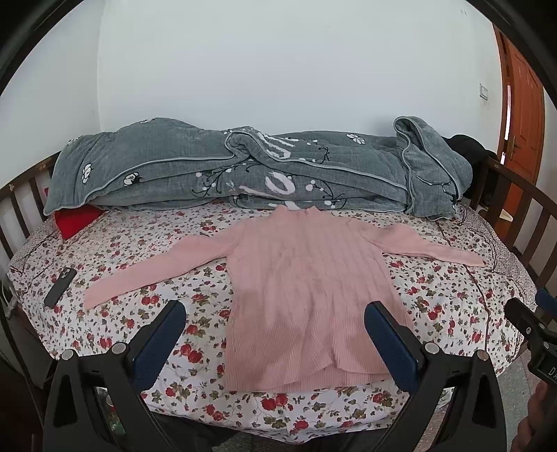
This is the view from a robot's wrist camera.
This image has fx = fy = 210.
What is the depth value of the spot at (425, 170)? Give it in inches.
Answer: 22.5 in
Is the spot at (376, 251) less than 40 in away from where the picture was taken? True or false?
Answer: True
Give the depth of the pink sweater @ (307, 296) relative to the camera. Give it in inches.
Answer: 14.6 in
How much distance separates the camera from the rolled grey quilt @ (244, 174)? Give it in inches.
Answer: 24.8 in
From where the camera sits, does the spot at (415, 240) lie nearer than the bed @ (452, 306)? True or false?
Answer: False
